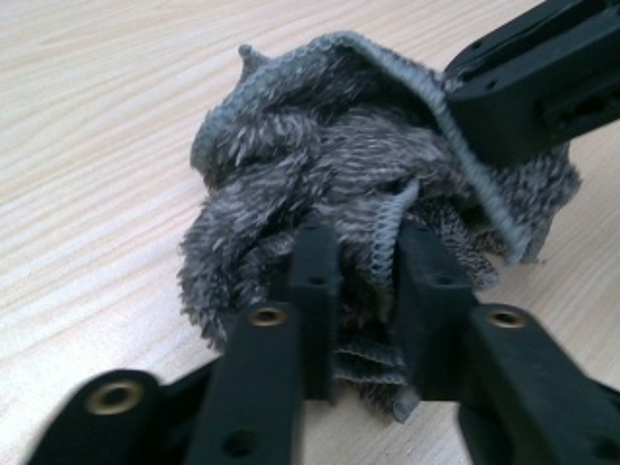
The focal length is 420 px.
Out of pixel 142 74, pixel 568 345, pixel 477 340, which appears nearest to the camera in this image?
pixel 477 340

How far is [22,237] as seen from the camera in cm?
17.2

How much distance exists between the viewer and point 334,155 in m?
0.098

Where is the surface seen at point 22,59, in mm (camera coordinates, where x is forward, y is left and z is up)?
(241, 161, 97)

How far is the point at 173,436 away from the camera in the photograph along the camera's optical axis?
0.062m

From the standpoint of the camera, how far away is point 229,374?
58mm

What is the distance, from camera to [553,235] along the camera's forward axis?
183 millimetres

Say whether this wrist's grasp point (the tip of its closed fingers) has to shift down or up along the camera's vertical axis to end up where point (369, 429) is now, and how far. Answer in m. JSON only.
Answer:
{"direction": "down", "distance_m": 0.056}

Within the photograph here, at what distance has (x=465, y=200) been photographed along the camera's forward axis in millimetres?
110

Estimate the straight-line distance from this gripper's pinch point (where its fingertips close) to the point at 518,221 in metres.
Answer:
0.046

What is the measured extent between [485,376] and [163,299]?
0.125 meters

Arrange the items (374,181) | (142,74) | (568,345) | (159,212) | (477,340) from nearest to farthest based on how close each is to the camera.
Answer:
(477,340) → (374,181) → (568,345) → (159,212) → (142,74)

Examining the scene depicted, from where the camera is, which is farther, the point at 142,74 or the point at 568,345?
the point at 142,74

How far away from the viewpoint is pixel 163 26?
0.878 ft

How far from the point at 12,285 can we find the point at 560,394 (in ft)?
0.585

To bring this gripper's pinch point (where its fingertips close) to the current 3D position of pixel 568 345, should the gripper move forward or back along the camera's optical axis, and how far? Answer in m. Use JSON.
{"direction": "forward", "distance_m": 0.040}

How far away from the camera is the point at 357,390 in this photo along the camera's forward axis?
0.140m

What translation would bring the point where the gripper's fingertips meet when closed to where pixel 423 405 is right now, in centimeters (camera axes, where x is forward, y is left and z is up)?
(2.5, -2.3, -5.0)

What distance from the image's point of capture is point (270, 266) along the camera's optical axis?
0.097 m

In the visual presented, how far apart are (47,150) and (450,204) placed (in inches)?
7.39

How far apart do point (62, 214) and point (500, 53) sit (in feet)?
0.568

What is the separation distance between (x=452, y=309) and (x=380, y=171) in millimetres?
35

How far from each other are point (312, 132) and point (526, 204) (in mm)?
66

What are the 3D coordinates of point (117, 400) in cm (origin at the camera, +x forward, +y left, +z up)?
(6.0, 2.7, -2.4)

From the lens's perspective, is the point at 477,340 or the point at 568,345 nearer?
the point at 477,340

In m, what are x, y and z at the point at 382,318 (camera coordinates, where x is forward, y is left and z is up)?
(0.097, -0.017, -0.020)
